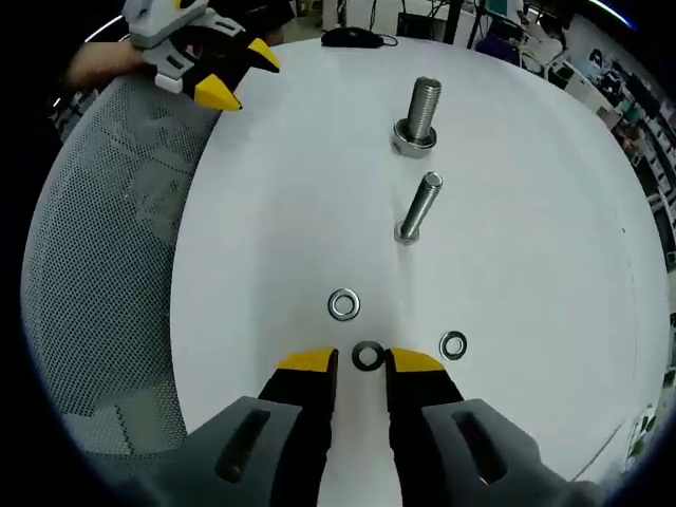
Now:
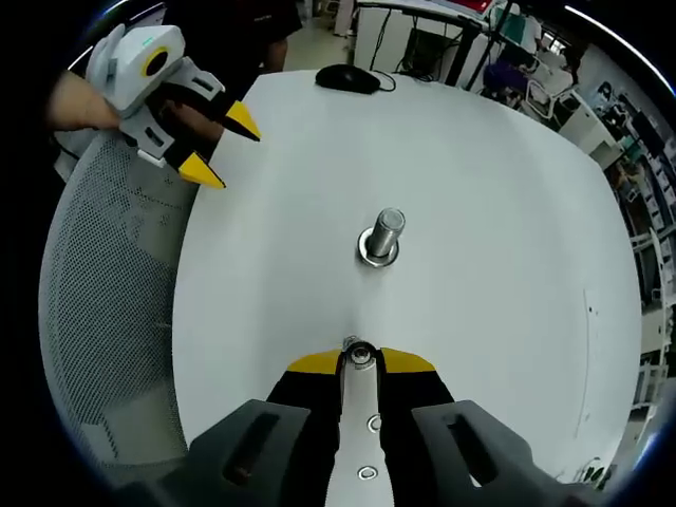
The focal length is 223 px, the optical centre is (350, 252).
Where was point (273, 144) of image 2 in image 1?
[287, 85]
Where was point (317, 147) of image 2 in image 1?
[333, 82]
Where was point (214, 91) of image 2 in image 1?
[236, 30]
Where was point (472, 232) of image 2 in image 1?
[501, 144]
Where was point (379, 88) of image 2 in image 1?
[383, 43]
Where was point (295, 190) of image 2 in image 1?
[316, 111]
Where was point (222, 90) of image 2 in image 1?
[242, 30]
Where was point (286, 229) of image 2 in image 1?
[310, 139]
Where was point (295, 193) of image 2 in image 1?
[316, 113]
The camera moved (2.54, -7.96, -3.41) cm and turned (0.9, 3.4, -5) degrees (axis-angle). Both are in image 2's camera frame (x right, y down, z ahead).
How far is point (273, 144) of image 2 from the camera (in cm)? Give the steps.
Same point in image 1: (287, 85)
Lens distortion: too large to triangulate
Depth by eye ≈ 25.4 cm
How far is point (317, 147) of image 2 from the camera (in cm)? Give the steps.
Same point in image 1: (333, 82)
Lens distortion: too large to triangulate
Depth by eye ≈ 25.4 cm
